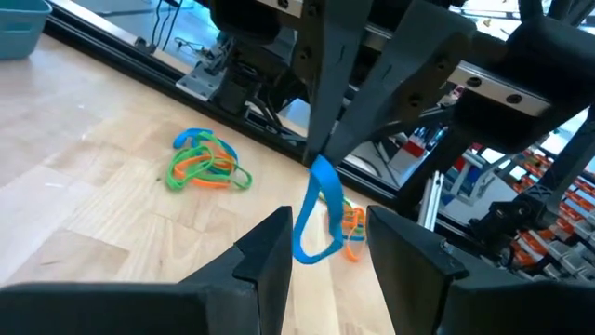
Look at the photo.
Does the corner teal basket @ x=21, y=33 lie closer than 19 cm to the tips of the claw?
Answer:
no
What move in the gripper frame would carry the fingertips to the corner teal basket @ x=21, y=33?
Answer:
29.7 cm left; 8.2 cm up; 23.9 cm forward
